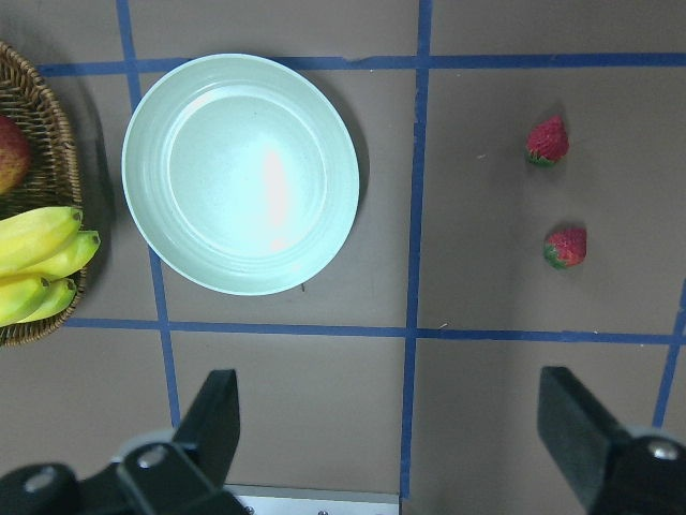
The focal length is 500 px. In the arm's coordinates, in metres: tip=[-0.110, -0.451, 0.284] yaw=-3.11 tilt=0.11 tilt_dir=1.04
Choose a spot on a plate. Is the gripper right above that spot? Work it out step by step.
Plate: pixel (241, 176)
Where the gripper would land: (391, 203)
Offset right in the picture ≈ -0.126 m
Offset up in the picture ≈ 0.025 m
Picture right, in the arm's axes = (cos(yaw), sin(yaw)) = (cos(-3.11), sin(-3.11)) = (-1.000, -0.032)
Picture up, in the arm's axes = (-sin(yaw), cos(yaw)) = (0.032, -1.000)
Move = offset right × picture right + offset up × picture up = -0.126 × (-1.000, -0.032) + 0.025 × (0.032, -1.000) = (0.127, -0.021) m
Goal = tip + move = (-0.110, -0.451) + (0.127, -0.021) = (0.017, -0.472) m
Distance to move = √(0.127² + (-0.021)²) = 0.129 m
Lined up (within 0.02 m)? 0.129 ≥ 0.02, so no
